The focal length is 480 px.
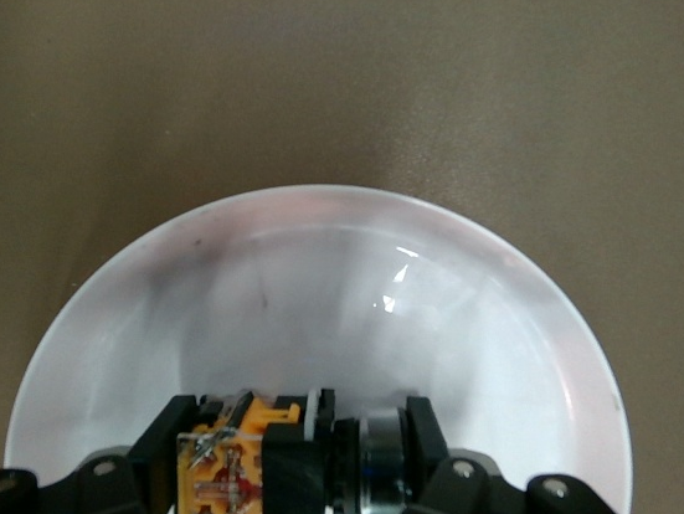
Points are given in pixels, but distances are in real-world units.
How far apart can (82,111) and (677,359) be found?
210mm

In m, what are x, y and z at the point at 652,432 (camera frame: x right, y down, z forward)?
(0.107, 0.061, 0.167)

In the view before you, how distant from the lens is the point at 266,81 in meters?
0.146

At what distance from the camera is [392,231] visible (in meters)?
0.145

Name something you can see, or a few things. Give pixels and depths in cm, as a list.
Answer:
- orange switch (271, 467): 13.2 cm

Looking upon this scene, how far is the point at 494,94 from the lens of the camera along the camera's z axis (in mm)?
149

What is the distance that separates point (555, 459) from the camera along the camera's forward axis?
0.157 meters

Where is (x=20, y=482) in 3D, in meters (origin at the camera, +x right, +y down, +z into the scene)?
(-0.070, 0.049, 0.104)

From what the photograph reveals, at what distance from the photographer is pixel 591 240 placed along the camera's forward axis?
0.157 meters

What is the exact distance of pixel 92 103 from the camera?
0.145 metres

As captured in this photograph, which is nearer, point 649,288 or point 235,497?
point 235,497

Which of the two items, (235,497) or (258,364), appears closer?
(235,497)

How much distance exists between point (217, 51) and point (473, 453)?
0.145m

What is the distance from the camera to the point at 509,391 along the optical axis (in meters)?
0.156

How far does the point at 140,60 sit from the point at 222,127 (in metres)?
0.032

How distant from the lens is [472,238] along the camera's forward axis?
14.0 cm

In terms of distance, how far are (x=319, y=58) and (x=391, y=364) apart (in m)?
0.099
